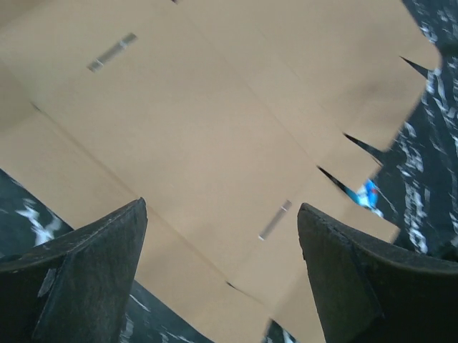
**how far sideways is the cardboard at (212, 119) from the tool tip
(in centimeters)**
left by 1.3

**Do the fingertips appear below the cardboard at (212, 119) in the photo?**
yes

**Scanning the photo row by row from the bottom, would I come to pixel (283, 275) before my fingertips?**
yes

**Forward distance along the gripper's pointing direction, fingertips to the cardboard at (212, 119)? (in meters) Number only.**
0.166

